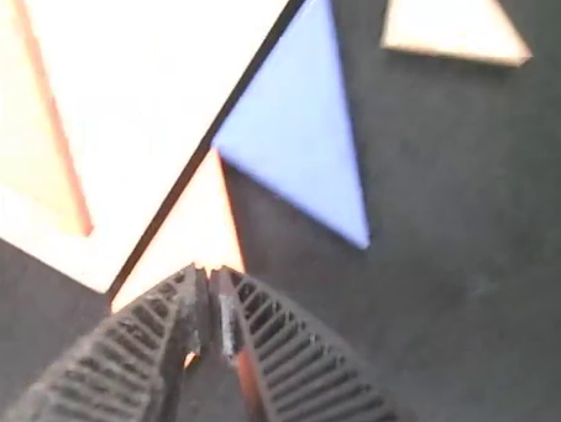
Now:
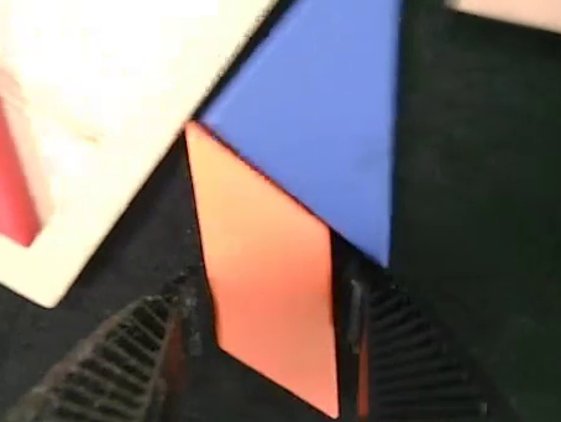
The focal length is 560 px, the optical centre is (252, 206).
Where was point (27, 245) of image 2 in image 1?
[87, 235]
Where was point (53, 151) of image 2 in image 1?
[107, 165]
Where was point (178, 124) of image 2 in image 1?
[200, 135]
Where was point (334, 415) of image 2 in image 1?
hidden
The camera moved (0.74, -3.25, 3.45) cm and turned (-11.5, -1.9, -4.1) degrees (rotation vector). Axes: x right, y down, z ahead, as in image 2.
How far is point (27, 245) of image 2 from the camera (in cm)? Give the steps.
In image 1: (87, 235)
Lens distortion: small
With the camera's turn undone = (87, 235) rotated by (11.5, 1.9, 4.1) degrees = (108, 111)
Disparity in y = 111 - 245 = -134 px
Pixels from centre = 111 - 206 = -95 px
Depth = (focal length · move down - pixels from centre · move ahead) / disparity = (560 · (-3.25) - (-95) · 3.45) / (-134) = (-1820 - (-327.75)) / (-134) = -1492.25 / (-134) = 11.1 cm
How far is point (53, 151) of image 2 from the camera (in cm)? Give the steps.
In image 1: (107, 165)
Lens distortion: small
With the camera's turn undone = (107, 165) rotated by (11.5, 1.9, 4.1) degrees = (129, 40)
Disparity in y = 40 - 151 = -111 px
Pixels from centre = 40 - 206 = -166 px
Depth = (focal length · move down - pixels from centre · move ahead) / disparity = (560 · (-3.25) - (-166) · 3.45) / (-111) = (-1820 - (-572.7)) / (-111) = -1247.3 / (-111) = 11.2 cm
